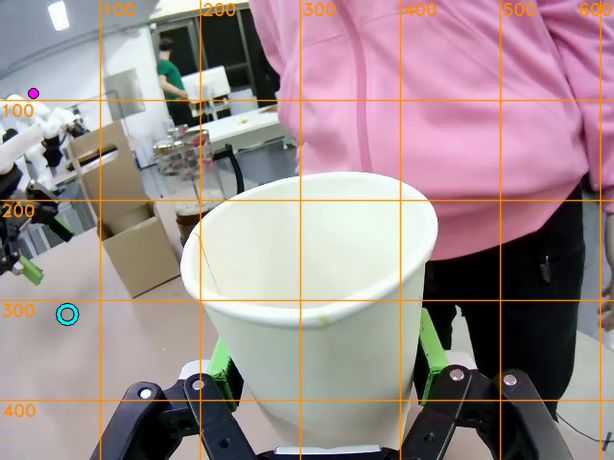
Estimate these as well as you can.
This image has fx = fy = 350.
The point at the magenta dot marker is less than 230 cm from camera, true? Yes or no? No
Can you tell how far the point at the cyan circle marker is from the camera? About 41.8 cm
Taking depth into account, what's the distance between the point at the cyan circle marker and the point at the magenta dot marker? About 599.1 cm
